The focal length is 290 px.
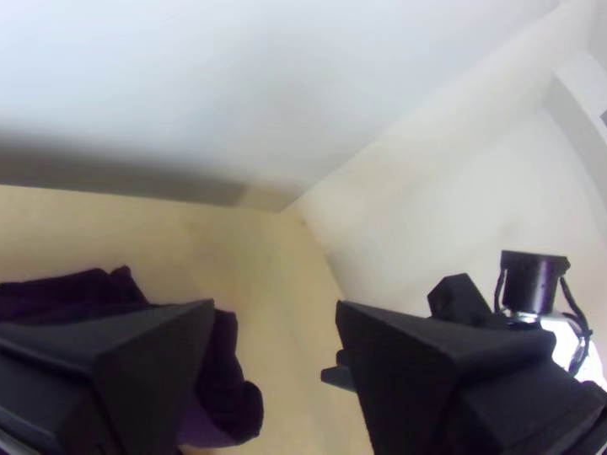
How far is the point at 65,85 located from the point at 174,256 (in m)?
0.310

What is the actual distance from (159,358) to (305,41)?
50.9cm

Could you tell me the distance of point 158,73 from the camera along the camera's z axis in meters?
0.359

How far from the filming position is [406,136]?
2.771ft

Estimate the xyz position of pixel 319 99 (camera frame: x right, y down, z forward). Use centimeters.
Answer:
(4.0, -27.5, 58.6)

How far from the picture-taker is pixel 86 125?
359 mm

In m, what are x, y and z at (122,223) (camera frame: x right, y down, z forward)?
(-0.205, -0.005, 0.286)

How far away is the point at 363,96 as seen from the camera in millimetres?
630

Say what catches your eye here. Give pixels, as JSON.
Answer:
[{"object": "t-shirt", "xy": [219, 405]}]

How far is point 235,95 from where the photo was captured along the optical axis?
47.9 centimetres

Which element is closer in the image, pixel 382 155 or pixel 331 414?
pixel 331 414

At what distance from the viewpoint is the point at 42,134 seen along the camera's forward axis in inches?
12.34

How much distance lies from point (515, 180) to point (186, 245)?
1.112 meters

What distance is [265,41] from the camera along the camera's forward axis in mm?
395

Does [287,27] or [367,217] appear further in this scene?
[367,217]

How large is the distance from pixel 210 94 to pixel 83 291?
38.5cm

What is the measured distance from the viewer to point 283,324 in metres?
0.406

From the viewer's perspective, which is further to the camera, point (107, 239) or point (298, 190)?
point (298, 190)
